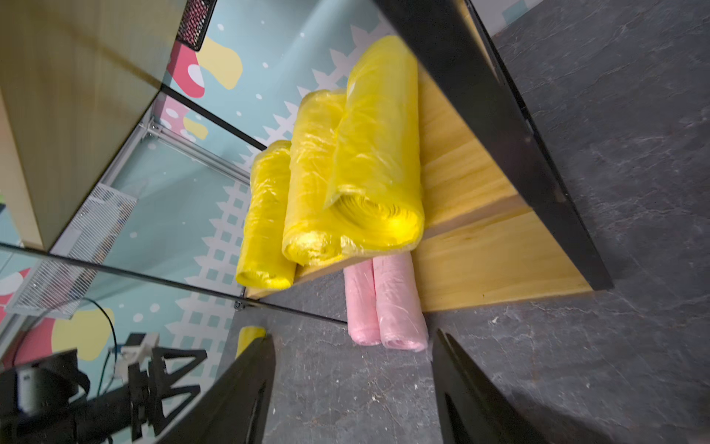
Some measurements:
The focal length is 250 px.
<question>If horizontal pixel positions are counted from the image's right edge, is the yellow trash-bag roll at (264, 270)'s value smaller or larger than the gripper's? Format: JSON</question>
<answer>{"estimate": "larger"}</answer>
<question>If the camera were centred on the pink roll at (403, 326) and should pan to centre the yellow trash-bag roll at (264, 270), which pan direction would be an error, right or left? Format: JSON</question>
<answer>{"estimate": "right"}</answer>
